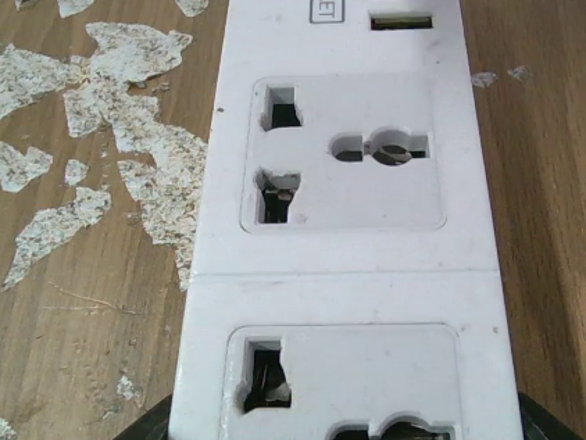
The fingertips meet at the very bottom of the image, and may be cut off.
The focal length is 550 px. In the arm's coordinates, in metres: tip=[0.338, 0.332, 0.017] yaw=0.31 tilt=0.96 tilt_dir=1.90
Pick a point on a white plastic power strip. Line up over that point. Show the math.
White plastic power strip: at (346, 424)
Where the gripper would land: (346, 426)
Error right in the picture ≈ 0.001 m
Error up in the picture ≈ -0.004 m
Picture right, in the arm's axes = (cos(yaw), sin(yaw)) = (cos(0.31), sin(0.31)) = (0.952, 0.305)
Picture up, in the arm's axes = (-sin(yaw), cos(yaw)) = (-0.305, 0.952)
Move = error right · picture right + error up · picture up = 0.001 · (0.952, 0.305) + (-0.004) · (-0.305, 0.952) = (0.002, -0.004) m
New position = tip + move = (0.338, 0.332) + (0.002, -0.004) = (0.340, 0.328) m
Length of the move = √(0.002² + (-0.004)²) = 0.004 m
Lined up before moving (within 0.02 m)? 0.004 < 0.02, so yes
